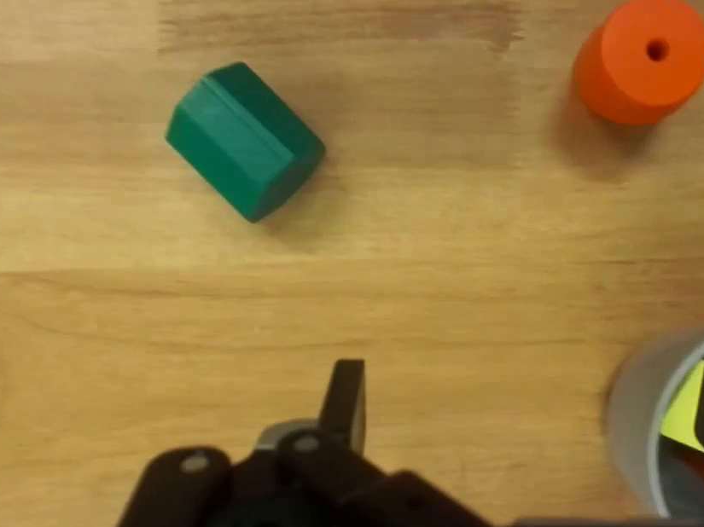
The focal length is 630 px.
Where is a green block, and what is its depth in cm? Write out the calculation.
Position in the image: (241, 141)
Opposite edges: (204, 178), (282, 101)
Size in the image = sqrt((282 - 204)^2 + (178 - 101)^2) = 110 px
Physical size: about 3.6 cm
Depth = focal length * physical size / size in the image = 630 * 3.6 / 110 = 20.6 cm
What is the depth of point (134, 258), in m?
0.235
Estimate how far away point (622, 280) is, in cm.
24.4
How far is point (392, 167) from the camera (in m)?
0.238
